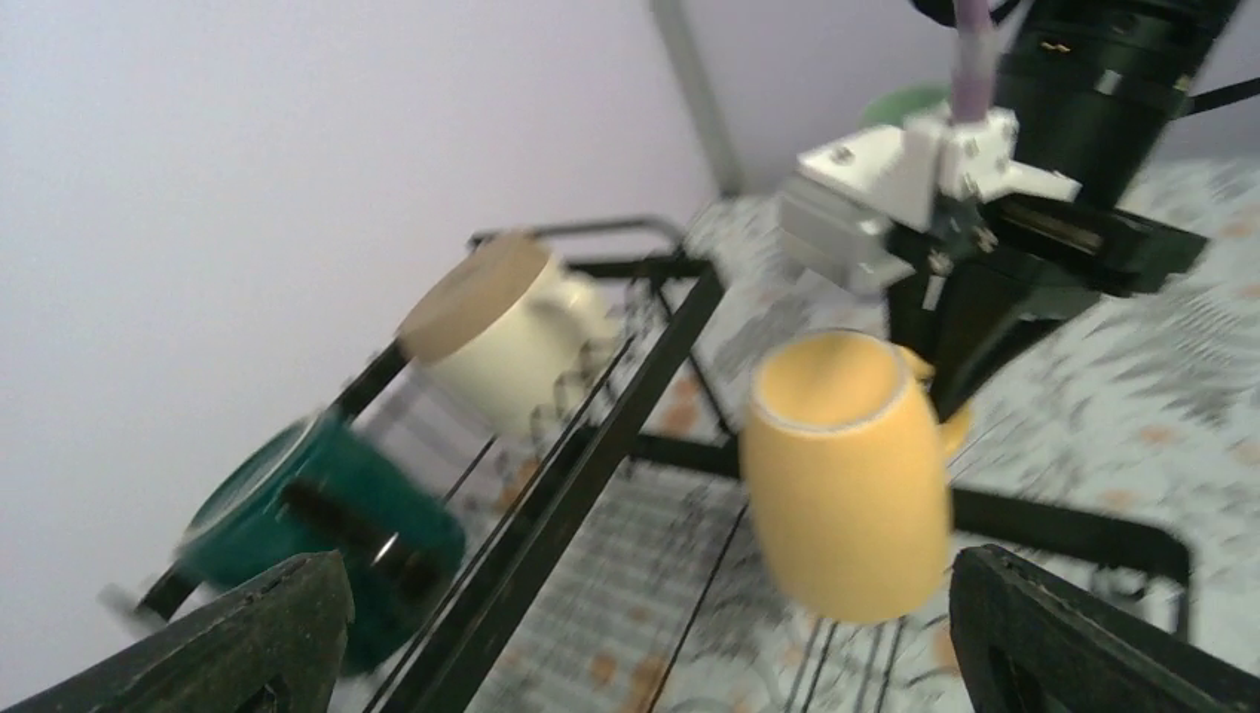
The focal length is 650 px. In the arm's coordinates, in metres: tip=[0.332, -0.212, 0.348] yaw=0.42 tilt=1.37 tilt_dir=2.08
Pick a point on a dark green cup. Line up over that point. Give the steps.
Dark green cup: pixel (317, 496)
Spot straight below the gripper: below the image
Gap right in the image ≈ -0.149 m
Gap up in the image ≈ 0.098 m
Image right, in the arm's axes = (cos(yaw), sin(yaw)) = (cos(0.42), sin(0.42)) = (0.913, 0.408)
Image up, in the arm's axes = (-sin(yaw), cos(yaw)) = (-0.408, 0.913)
Move = gap right × image right + gap up × image up = -0.149 × (0.913, 0.408) + 0.098 × (-0.408, 0.913) = (-0.176, 0.029) m
New position = tip + move = (0.332, -0.212) + (-0.176, 0.029) = (0.156, -0.183) m
Distance to move = √((-0.176)² + 0.029²) = 0.178 m
Lined up already (within 0.02 m)? 0.178 ≥ 0.02, so no
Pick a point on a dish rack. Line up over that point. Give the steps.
Dish rack: pixel (592, 444)
Spot straight below the gripper: below the image
Gap right in the image ≈ -0.059 m
Gap up in the image ≈ 0.129 m
Image right, in the arm's axes = (cos(yaw), sin(yaw)) = (cos(0.42), sin(0.42)) = (0.913, 0.408)
Image up, in the arm's axes = (-sin(yaw), cos(yaw)) = (-0.408, 0.913)
Move = gap right × image right + gap up × image up = -0.059 × (0.913, 0.408) + 0.129 × (-0.408, 0.913) = (-0.106, 0.094) m
New position = tip + move = (0.332, -0.212) + (-0.106, 0.094) = (0.226, -0.118) m
Distance to move = √((-0.106)² + 0.094²) = 0.142 m
Lined up already (within 0.02 m)? 0.142 ≥ 0.02, so no
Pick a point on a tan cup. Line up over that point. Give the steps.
Tan cup: pixel (841, 456)
Spot straight below the gripper: below the image
Gap right in the image ≈ 0.032 m
Gap up in the image ≈ 0.098 m
Image right, in the arm's axes = (cos(yaw), sin(yaw)) = (cos(0.42), sin(0.42)) = (0.913, 0.408)
Image up, in the arm's axes = (-sin(yaw), cos(yaw)) = (-0.408, 0.913)
Move = gap right × image right + gap up × image up = 0.032 × (0.913, 0.408) + 0.098 × (-0.408, 0.913) = (-0.011, 0.103) m
New position = tip + move = (0.332, -0.212) + (-0.011, 0.103) = (0.321, -0.109) m
Distance to move = √((-0.011)² + 0.103²) = 0.104 m
Lined up already (within 0.02 m)? 0.104 ≥ 0.02, so no
